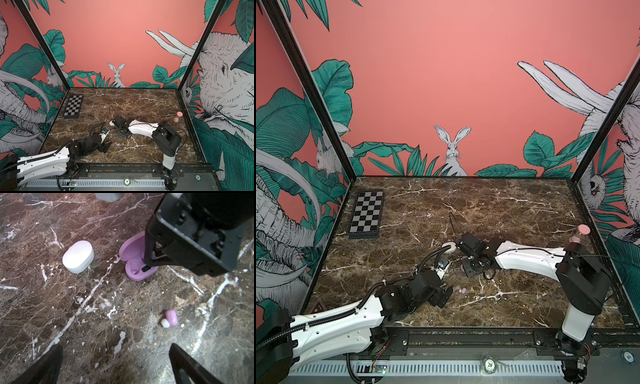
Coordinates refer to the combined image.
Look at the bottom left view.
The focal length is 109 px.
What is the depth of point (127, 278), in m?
0.196
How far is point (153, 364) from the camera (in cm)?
14.9
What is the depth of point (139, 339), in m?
0.161
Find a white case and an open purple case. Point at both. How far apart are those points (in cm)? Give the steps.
White case: at (78, 256), depth ≈ 19.0 cm
Open purple case: at (132, 267), depth ≈ 18.5 cm
Difference across the image ≈ 9.4 cm
Depth difference = 19.0 - 18.5 = 0.5 cm
Total distance = sqrt(difference across the image^2 + depth difference^2) = sqrt(9.4^2 + 0.5^2) = 9.4 cm
